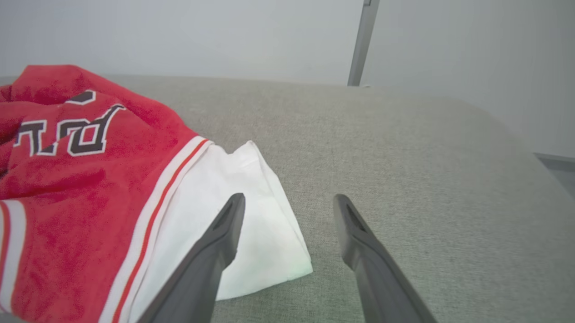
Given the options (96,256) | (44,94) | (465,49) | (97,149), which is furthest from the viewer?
(465,49)

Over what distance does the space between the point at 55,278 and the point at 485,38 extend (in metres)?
0.77

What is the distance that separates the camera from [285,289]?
0.15m

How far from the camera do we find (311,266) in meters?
0.15

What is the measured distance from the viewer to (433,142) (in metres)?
0.26

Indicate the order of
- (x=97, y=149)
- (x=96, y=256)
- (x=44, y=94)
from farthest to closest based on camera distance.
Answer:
(x=44, y=94), (x=97, y=149), (x=96, y=256)

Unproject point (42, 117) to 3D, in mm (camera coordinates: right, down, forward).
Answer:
(-218, -39, 186)

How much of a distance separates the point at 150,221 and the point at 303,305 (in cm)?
12.4

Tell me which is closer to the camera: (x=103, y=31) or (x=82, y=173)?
(x=82, y=173)

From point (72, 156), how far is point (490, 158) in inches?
16.47

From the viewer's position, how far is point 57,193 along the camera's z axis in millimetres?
168

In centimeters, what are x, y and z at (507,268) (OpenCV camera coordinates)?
(16.6, 8.1, 16.0)

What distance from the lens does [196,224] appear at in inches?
6.70

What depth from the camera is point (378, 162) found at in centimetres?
23.1

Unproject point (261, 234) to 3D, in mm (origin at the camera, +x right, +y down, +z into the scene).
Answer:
(-20, 55, 169)

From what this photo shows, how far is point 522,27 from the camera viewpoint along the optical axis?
45.0 centimetres

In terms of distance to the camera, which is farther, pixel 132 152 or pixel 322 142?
pixel 322 142

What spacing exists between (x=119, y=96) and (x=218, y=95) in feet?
0.39

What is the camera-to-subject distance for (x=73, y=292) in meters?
0.13

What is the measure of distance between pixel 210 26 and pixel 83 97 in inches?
14.72

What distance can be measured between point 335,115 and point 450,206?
16.0 centimetres

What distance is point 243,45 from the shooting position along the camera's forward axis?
51.7cm

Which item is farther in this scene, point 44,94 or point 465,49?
point 465,49
